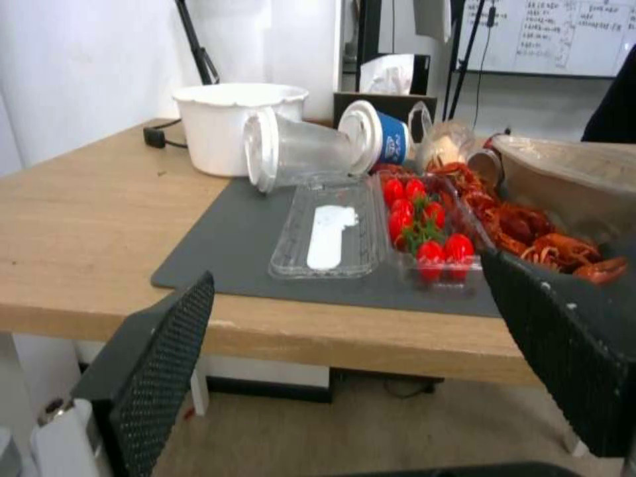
Question: I'd like the distance from the camera to the point at 619,112. (Unit: cm)
Answer: 162.6 cm

Question: How far is the point at 468,99 from where the picture was taken? (Unit: cm)
Answer: 275.6 cm

Question: Checking: how far is the point at 498,99 from my camera right now? (Unit: cm)
Answer: 274.4 cm

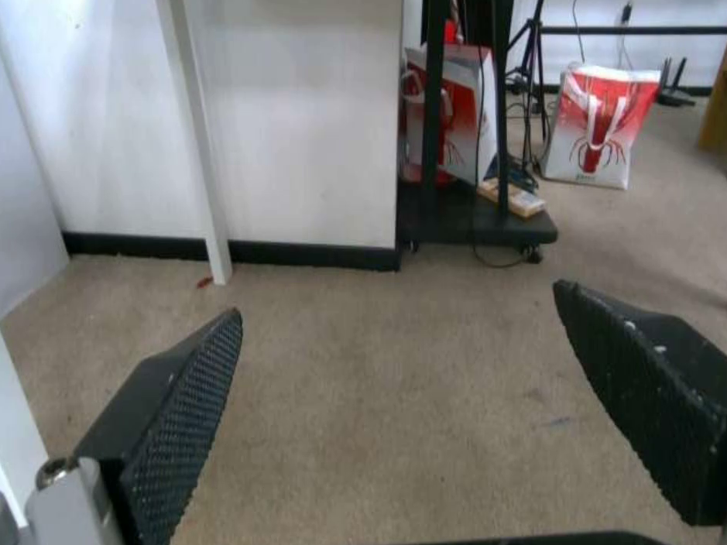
Question: I'd like the distance from the camera to the point at 666,229. (Unit: cm)
Answer: 116.8 cm

Question: How far is the point at 470,514 from where the picture was taken? (Unit: cm)
Answer: 52.3 cm

Question: Checking: how far is the point at 214,178 from my camera right now? (Unit: cm)
Answer: 88.0 cm

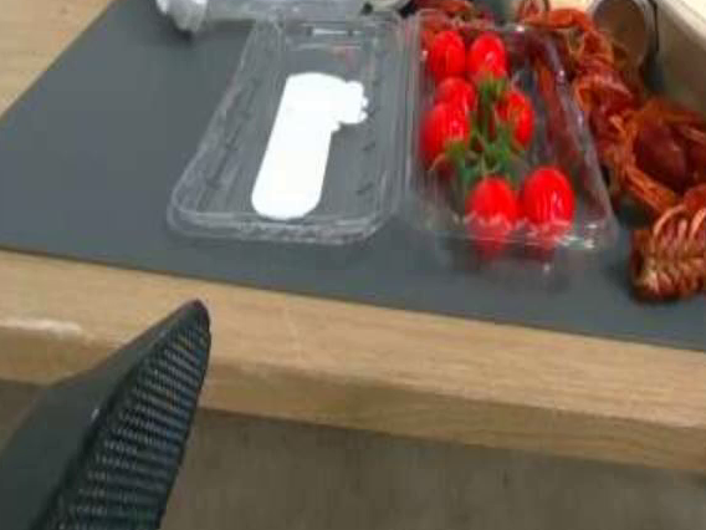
Question: I'd like the distance from the camera to the point at 320,74. (Unit: cm)
Answer: 39.0 cm

Question: How far is the point at 206,126 from where the picture was taken? (Unit: cm)
Answer: 34.4 cm

Question: Checking: how far is the point at 587,326 from my camera right now? (Unit: cm)
Answer: 25.8 cm

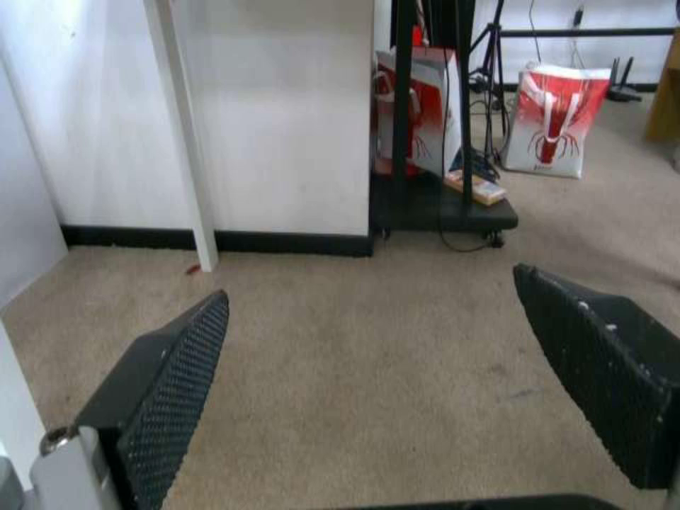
Question: I'd like the distance from the camera to the point at 637,95. (Unit: cm)
Answer: 246.8 cm

Question: How far is the point at 458,167 from where the picture was taken? (Unit: cm)
Answer: 113.0 cm

Question: Checking: how far is the point at 571,47 from my camera right now? (Unit: cm)
Answer: 255.1 cm

